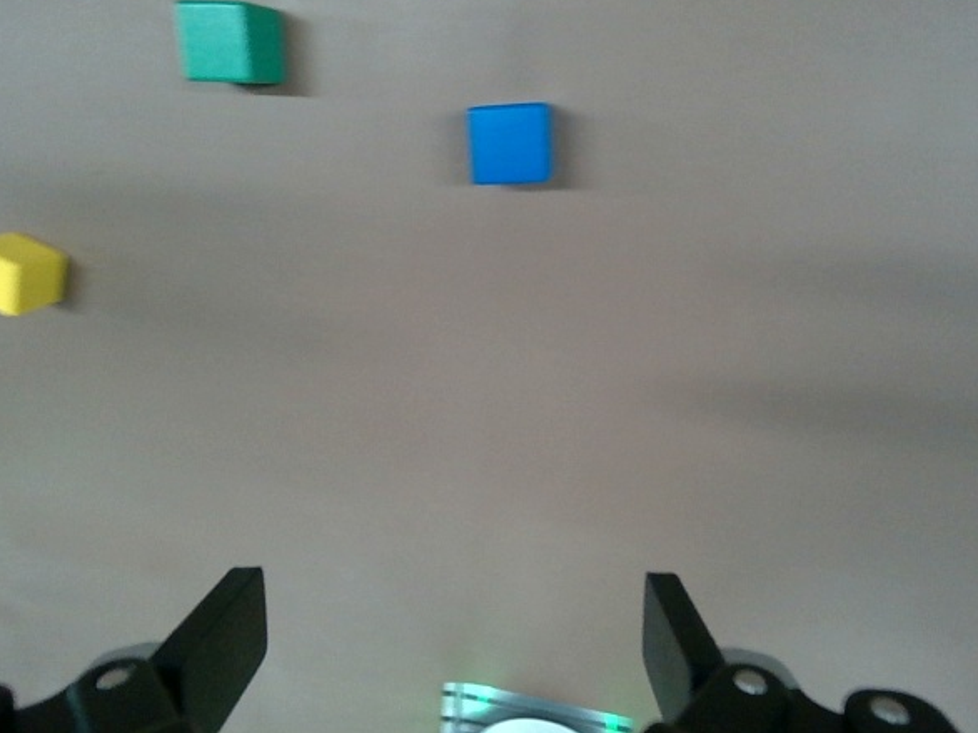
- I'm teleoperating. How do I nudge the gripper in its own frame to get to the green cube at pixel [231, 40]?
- In the end effector's own frame, reaching the green cube at pixel [231, 40] takes a move of 0.168 m to the left, 0.234 m up and 0.292 m forward.
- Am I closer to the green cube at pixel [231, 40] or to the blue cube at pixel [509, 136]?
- Between the green cube at pixel [231, 40] and the blue cube at pixel [509, 136], the end effector is closest to the blue cube.
